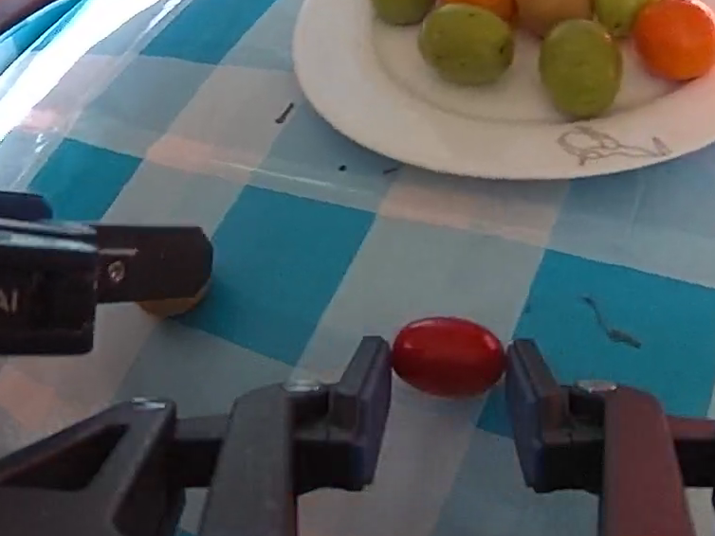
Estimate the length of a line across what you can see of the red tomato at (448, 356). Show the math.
True span ~ 1.6 cm
Edge pixels: (448, 317), (448, 397)
Span in pixels = 397 - 317 = 80 px
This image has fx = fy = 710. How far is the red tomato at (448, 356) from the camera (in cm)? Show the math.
Distance = focal length * true span / span in pixels = 710 * 1.6 / 80 = 14.2 cm
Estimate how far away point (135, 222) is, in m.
0.249
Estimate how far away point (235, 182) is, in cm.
25.0
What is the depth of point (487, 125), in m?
0.229
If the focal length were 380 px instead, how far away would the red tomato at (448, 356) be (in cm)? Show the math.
Distance = focal length * true span / span in pixels = 380 * 1.6 / 80 = 7.6 cm
